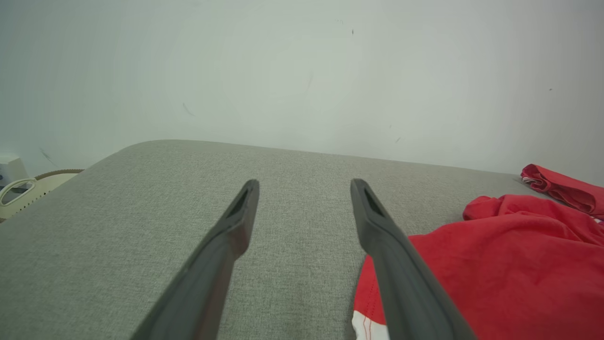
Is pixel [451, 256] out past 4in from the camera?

yes

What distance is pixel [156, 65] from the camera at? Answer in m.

around 0.519m

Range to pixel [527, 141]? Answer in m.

around 0.607m

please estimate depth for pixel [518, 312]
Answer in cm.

around 16.8cm

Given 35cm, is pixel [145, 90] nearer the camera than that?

no

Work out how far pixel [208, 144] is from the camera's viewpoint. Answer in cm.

around 43.4cm

